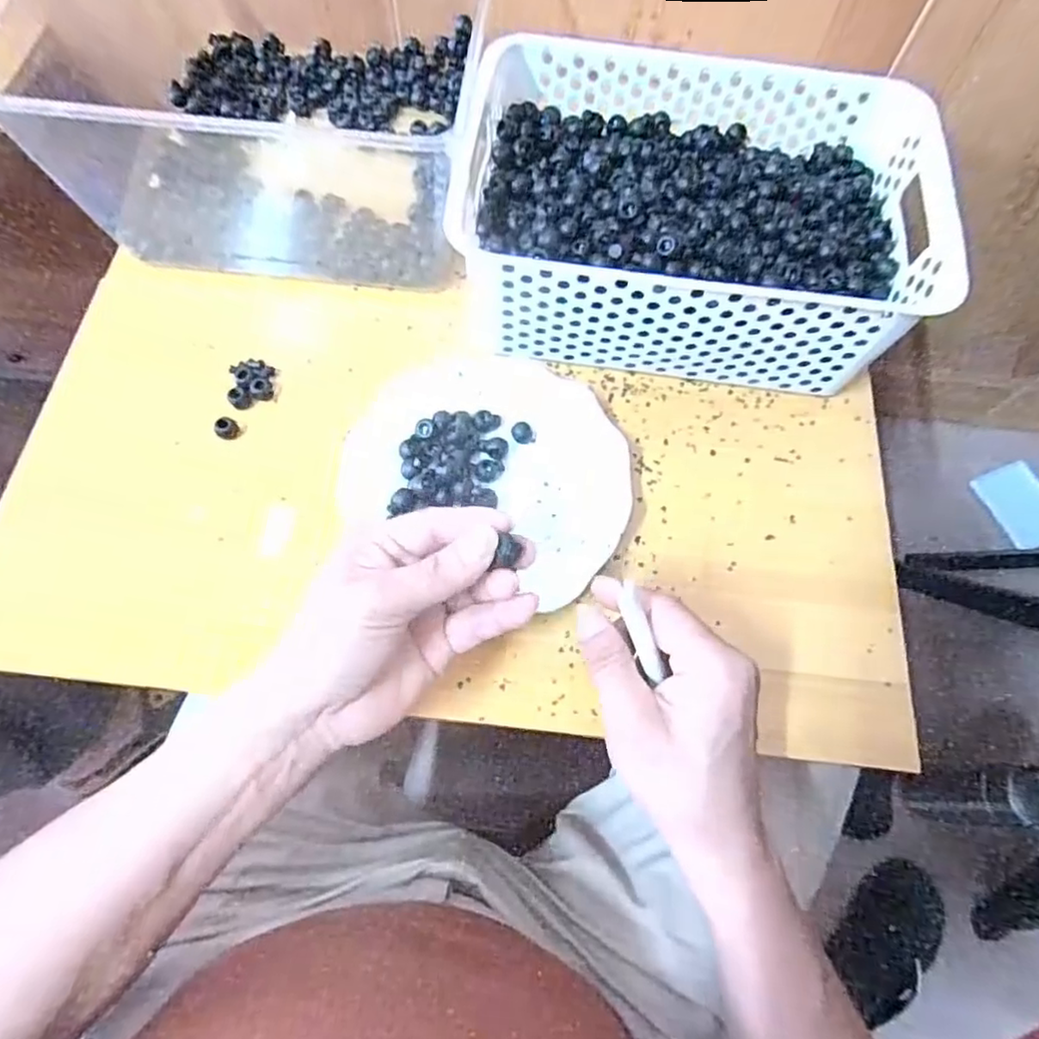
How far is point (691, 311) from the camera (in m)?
0.391
